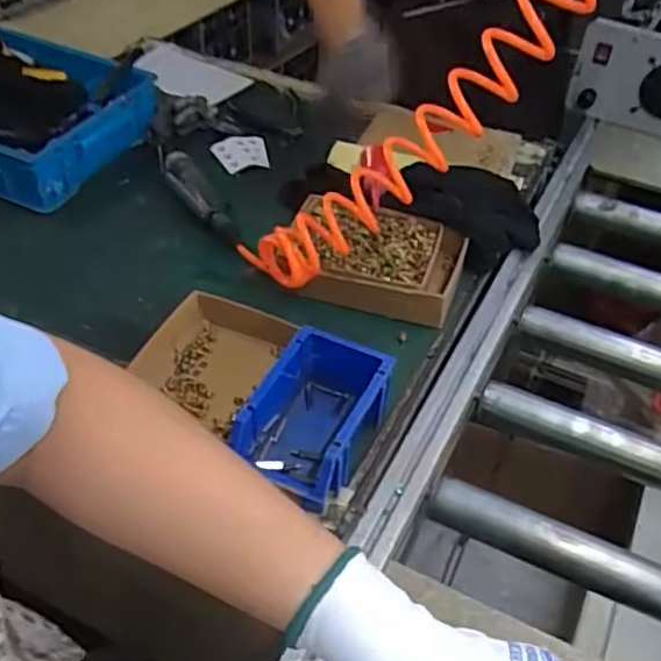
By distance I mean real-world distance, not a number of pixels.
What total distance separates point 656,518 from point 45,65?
1120mm

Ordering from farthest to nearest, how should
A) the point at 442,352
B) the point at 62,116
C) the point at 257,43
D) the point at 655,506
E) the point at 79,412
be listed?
1. the point at 257,43
2. the point at 62,116
3. the point at 655,506
4. the point at 442,352
5. the point at 79,412

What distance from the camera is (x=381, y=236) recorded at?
2.943 ft

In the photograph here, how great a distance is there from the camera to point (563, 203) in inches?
45.70

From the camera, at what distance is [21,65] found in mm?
1151

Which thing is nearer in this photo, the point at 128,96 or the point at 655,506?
the point at 655,506

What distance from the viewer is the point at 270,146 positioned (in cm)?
117.1

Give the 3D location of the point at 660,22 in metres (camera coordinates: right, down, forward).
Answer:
(0.601, -0.557, 1.323)

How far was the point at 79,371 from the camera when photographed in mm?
336

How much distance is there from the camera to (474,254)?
2.940ft

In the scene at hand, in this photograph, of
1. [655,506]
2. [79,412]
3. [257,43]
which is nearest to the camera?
[79,412]

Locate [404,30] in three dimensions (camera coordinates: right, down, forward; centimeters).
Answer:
(12.7, -51.0, 124.9)

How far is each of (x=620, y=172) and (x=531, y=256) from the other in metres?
0.337

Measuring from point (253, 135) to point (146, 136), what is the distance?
0.165 meters

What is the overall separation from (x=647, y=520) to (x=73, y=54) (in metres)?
1.116

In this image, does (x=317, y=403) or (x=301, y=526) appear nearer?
(x=301, y=526)

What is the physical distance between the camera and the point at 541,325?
903 millimetres

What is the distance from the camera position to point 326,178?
0.984 meters

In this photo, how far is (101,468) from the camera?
1.054 ft

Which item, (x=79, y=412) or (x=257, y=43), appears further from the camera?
(x=257, y=43)

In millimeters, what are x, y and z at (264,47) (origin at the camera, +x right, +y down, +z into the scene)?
(-227, -980, 2542)

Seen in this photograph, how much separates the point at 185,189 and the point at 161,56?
54.4 cm

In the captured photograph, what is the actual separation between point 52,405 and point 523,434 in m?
1.077
